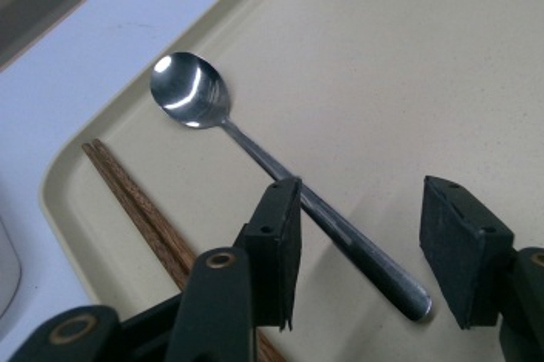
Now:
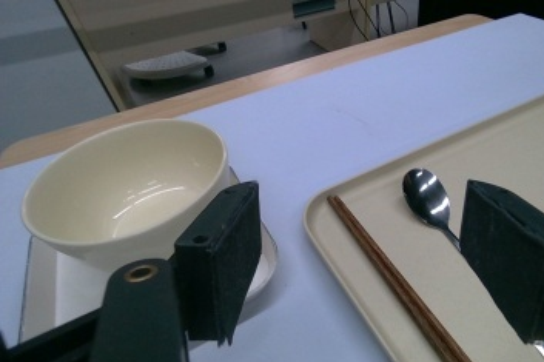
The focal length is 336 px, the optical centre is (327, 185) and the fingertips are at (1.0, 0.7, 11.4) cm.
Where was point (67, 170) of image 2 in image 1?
out of view
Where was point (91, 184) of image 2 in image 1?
out of view
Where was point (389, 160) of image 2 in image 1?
[149, 62]
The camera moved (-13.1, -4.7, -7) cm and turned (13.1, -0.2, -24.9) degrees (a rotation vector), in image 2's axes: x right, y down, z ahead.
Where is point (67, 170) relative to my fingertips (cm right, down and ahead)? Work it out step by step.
Match in image 1: out of view, so can't triangulate
Depth ≈ 22.9 cm
Right of the camera ≈ -18.0 cm
Down from the camera ≈ -1.0 cm
Offset = (right, down, depth) − fingertips = (-18.0, -1.0, 22.9) − (1.0, 0.7, 11.4) = (-19.0, -1.7, 11.5) cm
Between the fingers? no
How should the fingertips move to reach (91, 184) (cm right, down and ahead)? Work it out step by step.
Match in image 1: out of view, so can't triangulate
Depth ≈ 24.2 cm
Right of the camera ≈ -17.2 cm
Down from the camera ≈ -0.1 cm
Offset = (right, down, depth) − fingertips = (-17.2, -0.1, 24.2) − (1.0, 0.7, 11.4) = (-18.2, -0.8, 12.8) cm
Between the fingers? no
